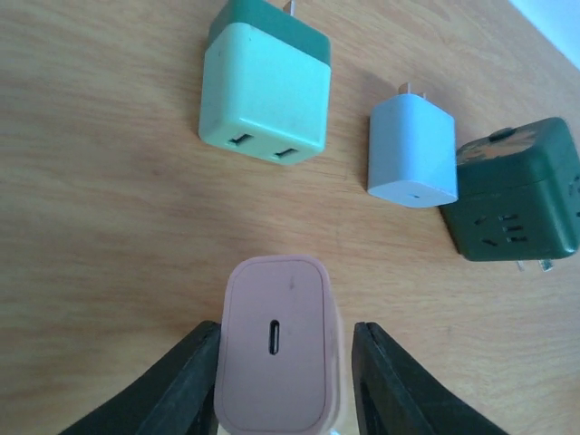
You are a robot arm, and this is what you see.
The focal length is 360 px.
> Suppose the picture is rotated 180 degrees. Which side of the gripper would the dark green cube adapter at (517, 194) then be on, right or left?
left
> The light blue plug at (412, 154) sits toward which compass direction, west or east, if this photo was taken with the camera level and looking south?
west
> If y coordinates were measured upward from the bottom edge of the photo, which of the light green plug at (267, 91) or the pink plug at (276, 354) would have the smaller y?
the pink plug
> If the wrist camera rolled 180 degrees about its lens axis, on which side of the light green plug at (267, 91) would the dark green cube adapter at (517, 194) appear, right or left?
left
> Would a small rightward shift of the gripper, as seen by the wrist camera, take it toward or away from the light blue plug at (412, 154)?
toward
